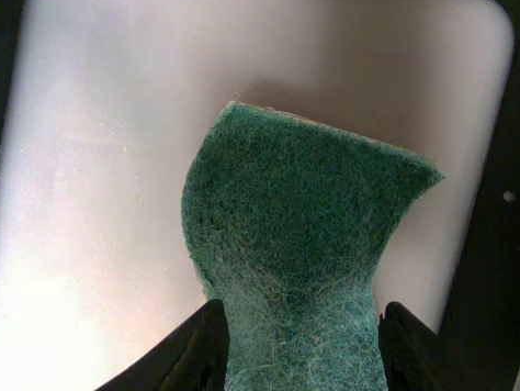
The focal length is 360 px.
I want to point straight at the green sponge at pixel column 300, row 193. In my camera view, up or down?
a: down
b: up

b

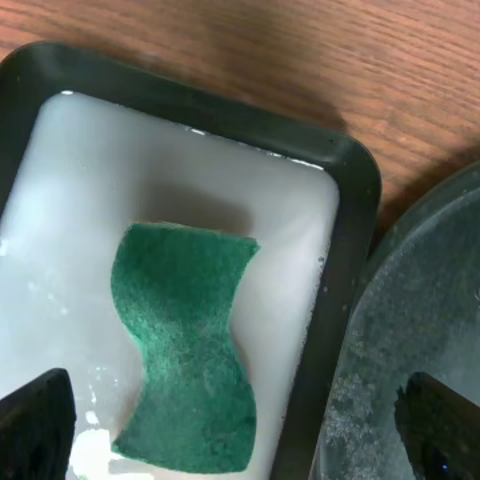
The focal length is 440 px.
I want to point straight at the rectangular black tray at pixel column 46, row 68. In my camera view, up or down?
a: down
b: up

b

